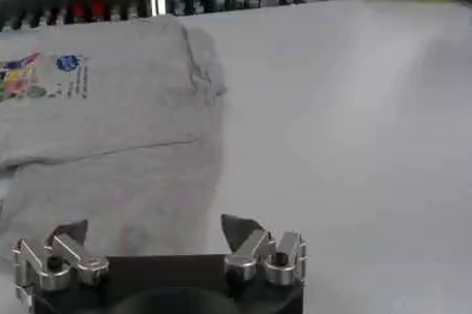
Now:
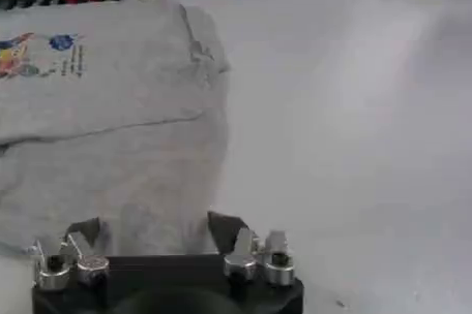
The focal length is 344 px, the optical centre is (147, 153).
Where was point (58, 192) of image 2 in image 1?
[63, 213]
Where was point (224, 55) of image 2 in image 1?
[223, 77]
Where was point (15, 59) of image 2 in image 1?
[23, 80]
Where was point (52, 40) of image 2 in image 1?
[58, 61]
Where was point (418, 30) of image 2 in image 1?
[412, 52]
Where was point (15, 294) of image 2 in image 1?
[22, 311]
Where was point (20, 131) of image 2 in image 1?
[28, 153]
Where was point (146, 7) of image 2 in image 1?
[149, 28]
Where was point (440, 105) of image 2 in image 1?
[429, 130]
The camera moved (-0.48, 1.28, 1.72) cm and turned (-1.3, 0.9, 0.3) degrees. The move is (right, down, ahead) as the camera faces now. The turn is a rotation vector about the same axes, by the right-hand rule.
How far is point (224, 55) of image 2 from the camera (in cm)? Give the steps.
Match in image 1: (223, 77)
Lens distortion: small
Without the rotation = (223, 77) rotated by (1.3, -0.9, -0.3) degrees = (217, 69)
Disparity in y = 69 − 55 = 14 px
Pixels from centre = 69 − 153 = -84 px
Depth = (focal length × move down − pixels from centre × move ahead) ÷ disparity = (344 × 1.28 − (-84) × 1.72) ÷ 14 = (440.32 − (-144.48)) ÷ 14 = 584.8 ÷ 14 = 41.8 cm
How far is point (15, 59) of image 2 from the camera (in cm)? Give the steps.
Match in image 1: (23, 80)
Lens distortion: small
Without the rotation = (23, 80) rotated by (1.3, -0.9, -0.3) degrees = (16, 72)
Disparity in y = 72 − 59 = 13 px
Pixels from centre = 72 − 153 = -81 px
Depth = (focal length × move down − pixels from centre × move ahead) ÷ disparity = (344 × 1.28 − (-81) × 1.72) ÷ 13 = (440.32 − (-139.32)) ÷ 13 = 579.64 ÷ 13 = 44.6 cm
